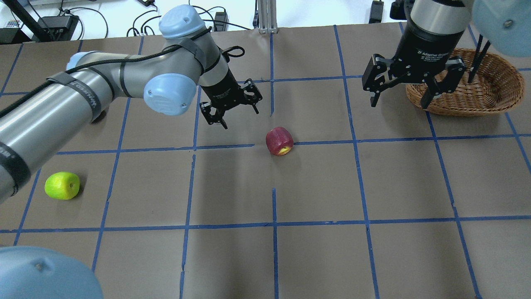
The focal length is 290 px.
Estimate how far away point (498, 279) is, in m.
0.705
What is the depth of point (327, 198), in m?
0.806
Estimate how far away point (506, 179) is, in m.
0.801
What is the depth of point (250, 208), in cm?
80.5
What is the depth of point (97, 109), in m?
0.452
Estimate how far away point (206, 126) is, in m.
0.924
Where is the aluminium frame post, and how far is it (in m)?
(267, 9), 0.971 m
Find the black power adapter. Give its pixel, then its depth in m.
(376, 11), 1.155 m
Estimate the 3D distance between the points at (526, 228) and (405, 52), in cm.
65.8
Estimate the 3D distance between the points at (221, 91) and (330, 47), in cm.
56.5
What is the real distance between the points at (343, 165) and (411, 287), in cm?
34.6
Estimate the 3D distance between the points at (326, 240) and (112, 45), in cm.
102.5
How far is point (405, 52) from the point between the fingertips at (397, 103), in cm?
13.6
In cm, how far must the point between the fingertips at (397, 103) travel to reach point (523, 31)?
30.7
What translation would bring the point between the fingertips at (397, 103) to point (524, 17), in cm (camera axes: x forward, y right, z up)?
-31.4, -4.0, 1.9
